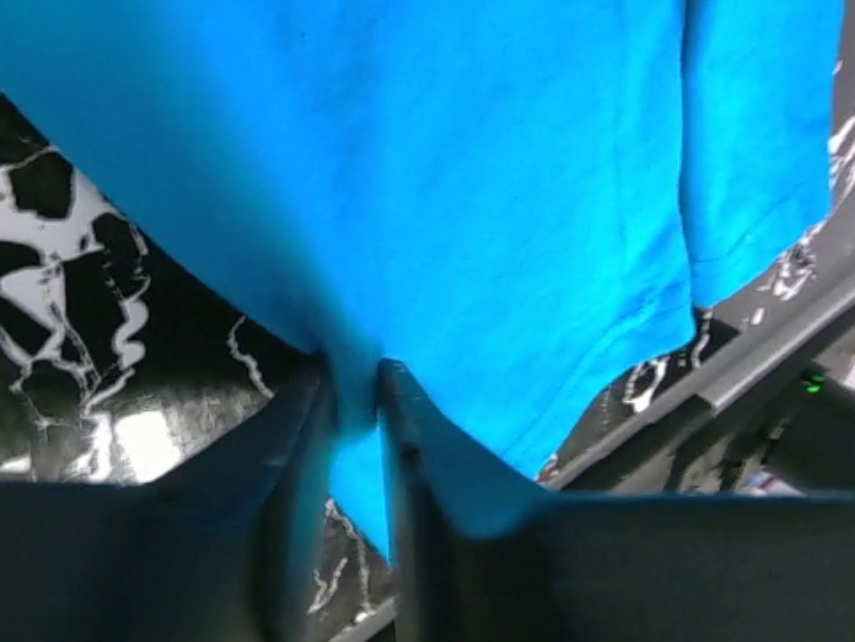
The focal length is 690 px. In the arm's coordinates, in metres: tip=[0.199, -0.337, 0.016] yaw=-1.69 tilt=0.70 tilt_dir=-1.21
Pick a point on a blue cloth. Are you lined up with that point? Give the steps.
Blue cloth: pixel (469, 116)
Going straight down, the gripper lands at: (349, 378)
Offset right in the picture ≈ 0.030 m
Offset up in the picture ≈ 0.052 m
Picture right, in the arm's axes = (cos(yaw), sin(yaw)) = (cos(-1.69), sin(-1.69)) = (-0.119, -0.993)
Picture up, in the arm's axes = (-sin(yaw), cos(yaw)) = (0.993, -0.119)
Move = offset right × picture right + offset up × picture up = 0.030 × (-0.119, -0.993) + 0.052 × (0.993, -0.119) = (0.048, -0.036) m
Goal = tip + move = (0.199, -0.337) + (0.048, -0.036) = (0.247, -0.373) m
Length of the move = √(0.048² + (-0.036)²) = 0.060 m
Lined up (within 0.02 m)? 0.060 ≥ 0.02, so no
